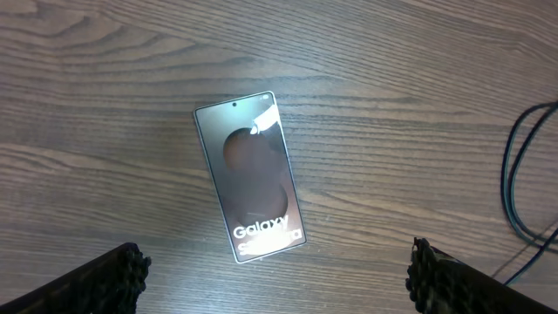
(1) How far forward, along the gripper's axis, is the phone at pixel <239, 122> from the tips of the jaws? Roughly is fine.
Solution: Roughly 19 cm
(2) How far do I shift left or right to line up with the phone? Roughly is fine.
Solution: 4 cm left
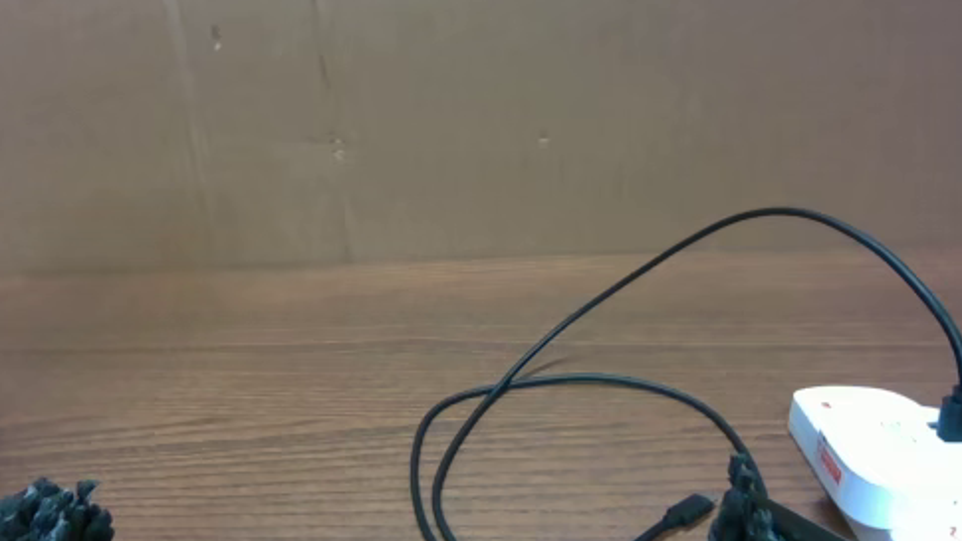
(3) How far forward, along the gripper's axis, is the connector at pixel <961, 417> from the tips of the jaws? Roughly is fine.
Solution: Roughly 15 cm
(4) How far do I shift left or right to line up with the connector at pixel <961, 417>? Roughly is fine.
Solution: 23 cm right
